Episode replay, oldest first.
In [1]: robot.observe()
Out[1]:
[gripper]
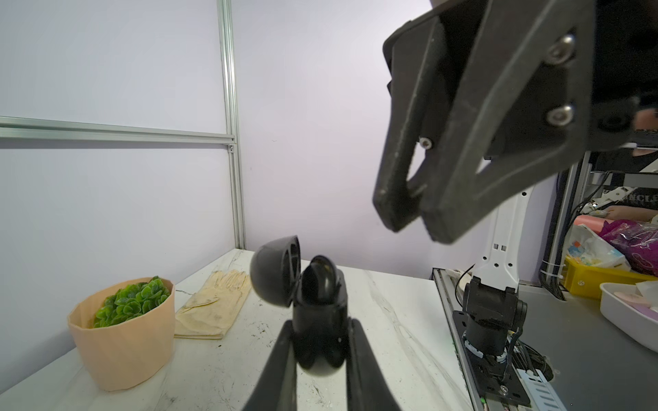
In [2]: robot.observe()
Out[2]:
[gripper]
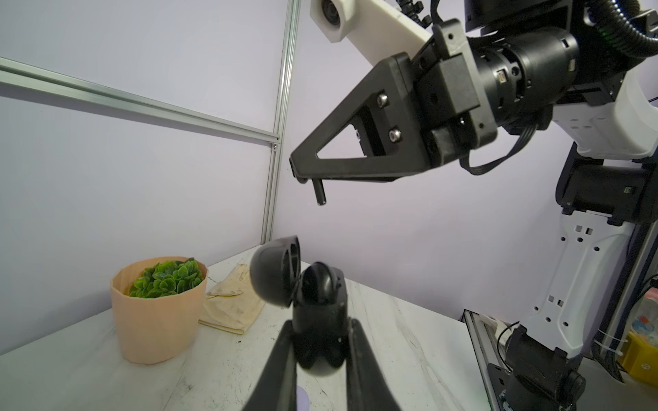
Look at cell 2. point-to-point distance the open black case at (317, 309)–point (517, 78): 18.2 centimeters.
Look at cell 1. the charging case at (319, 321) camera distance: 7.7 centimeters.
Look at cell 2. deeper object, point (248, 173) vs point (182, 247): Point (248, 173).
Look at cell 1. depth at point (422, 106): 8.5 centimeters.
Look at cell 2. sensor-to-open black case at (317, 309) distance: 7.7 centimeters.
